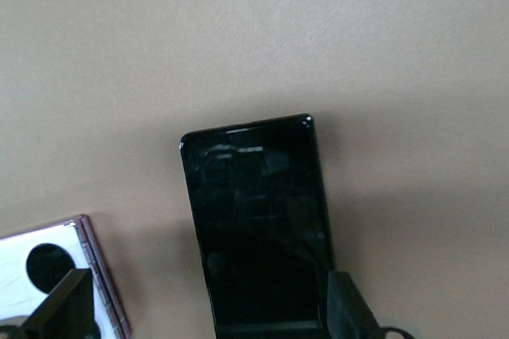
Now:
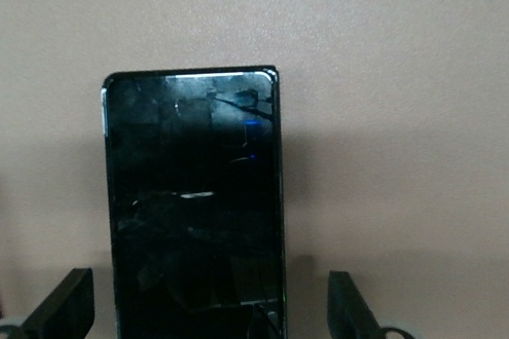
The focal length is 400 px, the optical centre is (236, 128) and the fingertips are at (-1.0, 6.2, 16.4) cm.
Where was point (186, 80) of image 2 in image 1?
[242, 133]
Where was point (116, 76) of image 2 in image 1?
[189, 136]
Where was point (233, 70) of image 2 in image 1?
[277, 121]
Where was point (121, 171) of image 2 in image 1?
[202, 206]
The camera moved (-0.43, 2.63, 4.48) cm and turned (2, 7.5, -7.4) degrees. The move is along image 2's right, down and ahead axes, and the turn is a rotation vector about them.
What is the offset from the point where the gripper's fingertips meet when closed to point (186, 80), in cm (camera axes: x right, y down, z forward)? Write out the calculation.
Same point in image 1: (242, 133)
Lens distortion: small
Without the rotation = (242, 133) rotated by (-2, -7.5, 7.4) degrees = (188, 144)
Parallax in y = 144 - 80 = 64 px
Pixels from centre = 144 - 128 = 16 px
Depth = (focal length · move down - pixels from centre · move ahead) / parallax = (400 · 2.63 - 16 · 4.48) / 64 = (1052 - 71.68) / 64 = 980.32 / 64 = 15.3 cm
Right of the camera = (x - centre x) · depth / focal length = (186 - 236) · 15.3 / 400 = -1.9 cm
Down from the camera = (y - centre y) · depth / focal length = (80 - 128) · 15.3 / 400 = -1.8 cm
From the fingertips = (right, down, depth) - fingertips = (-1.9, -1.8, 15.3) - (-1.0, 6.2, 16.4) = (-0.9, -8.0, -1.1) cm
Is that point where the fingertips would close? no
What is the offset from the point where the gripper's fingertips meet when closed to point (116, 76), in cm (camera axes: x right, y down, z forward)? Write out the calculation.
Same point in image 1: (189, 136)
Lens distortion: small
Without the rotation = (189, 136) rotated by (-2, -7.5, 7.4) degrees = (133, 141)
Parallax in y = 141 - 76 = 65 px
Pixels from centre = 141 - 128 = 13 px
Depth = (focal length · move down - pixels from centre · move ahead) / parallax = (400 · 2.63 - 13 · 4.48) / 65 = (1052 - 58.24) / 65 = 993.76 / 65 = 15.3 cm
Right of the camera = (x - centre x) · depth / focal length = (116 - 236) · 15.3 / 400 = -4.6 cm
Down from the camera = (y - centre y) · depth / focal length = (76 - 128) · 15.3 / 400 = -2.0 cm
From the fingertips = (right, down, depth) - fingertips = (-4.6, -2.0, 15.3) - (-1.0, 6.2, 16.4) = (-3.6, -8.2, -1.1) cm
Is that point where the fingertips would close? no
